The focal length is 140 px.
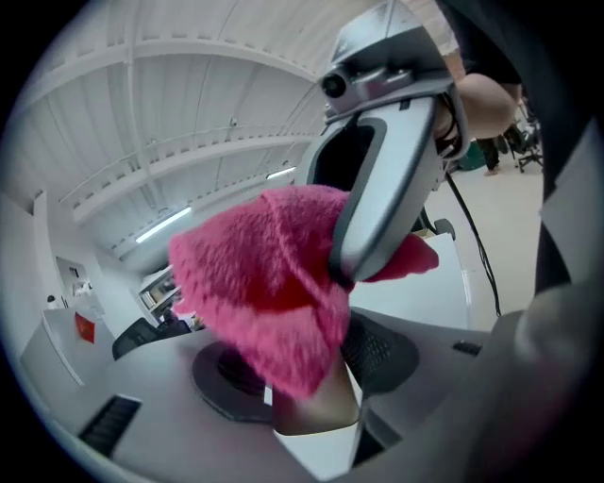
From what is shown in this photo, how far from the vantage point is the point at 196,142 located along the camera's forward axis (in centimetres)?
152.1

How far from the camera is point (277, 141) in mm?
2670

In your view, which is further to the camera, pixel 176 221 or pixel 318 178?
pixel 176 221

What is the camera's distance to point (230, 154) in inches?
89.23

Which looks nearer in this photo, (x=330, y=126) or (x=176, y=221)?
(x=330, y=126)

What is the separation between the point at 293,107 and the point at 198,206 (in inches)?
112.79

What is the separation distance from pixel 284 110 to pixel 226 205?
2625 mm

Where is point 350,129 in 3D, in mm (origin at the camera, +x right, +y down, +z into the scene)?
(39, -92, 99)

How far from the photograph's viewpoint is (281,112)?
6.724ft

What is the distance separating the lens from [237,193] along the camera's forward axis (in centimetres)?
365.7

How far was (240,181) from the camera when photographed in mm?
3491

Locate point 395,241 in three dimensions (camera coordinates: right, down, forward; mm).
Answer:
(43, 1, 60)

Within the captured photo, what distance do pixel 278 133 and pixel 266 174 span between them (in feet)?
5.25

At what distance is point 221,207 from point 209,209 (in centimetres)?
30.2

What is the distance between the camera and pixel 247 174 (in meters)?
3.42

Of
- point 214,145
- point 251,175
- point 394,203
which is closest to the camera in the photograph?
point 394,203

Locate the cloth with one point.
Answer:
(269, 284)

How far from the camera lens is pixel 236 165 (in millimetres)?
2744
